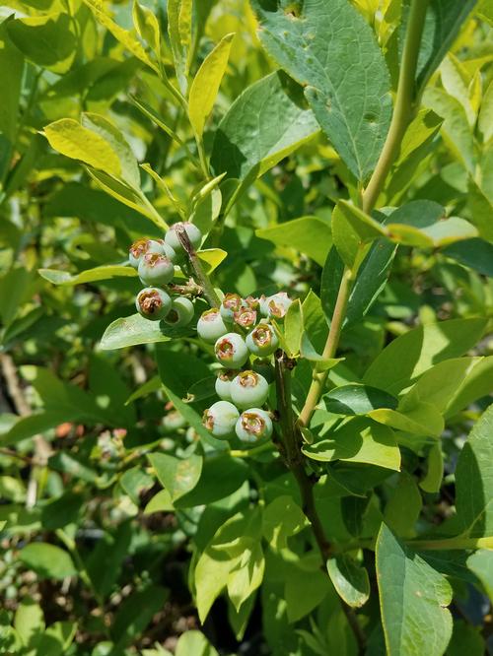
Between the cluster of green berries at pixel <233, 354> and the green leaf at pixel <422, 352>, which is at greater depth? I'd go with the green leaf.
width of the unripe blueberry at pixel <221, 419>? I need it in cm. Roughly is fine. Maybe 1 cm.
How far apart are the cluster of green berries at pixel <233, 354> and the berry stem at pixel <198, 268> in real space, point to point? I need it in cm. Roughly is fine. Close to 3 cm.
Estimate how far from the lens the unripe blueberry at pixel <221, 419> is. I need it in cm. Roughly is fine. 24 cm from the camera.
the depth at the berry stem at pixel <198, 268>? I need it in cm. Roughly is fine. That's 25 cm.
